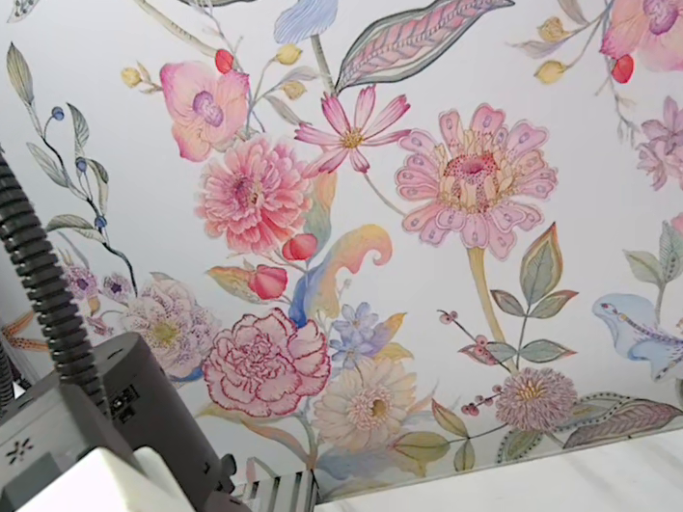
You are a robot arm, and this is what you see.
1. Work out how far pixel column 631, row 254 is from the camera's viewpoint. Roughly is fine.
roughly 66 cm
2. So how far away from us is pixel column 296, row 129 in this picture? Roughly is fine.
roughly 64 cm
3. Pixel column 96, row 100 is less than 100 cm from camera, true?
yes
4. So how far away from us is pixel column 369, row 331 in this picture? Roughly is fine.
roughly 72 cm
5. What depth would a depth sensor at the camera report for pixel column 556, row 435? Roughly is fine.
roughly 76 cm
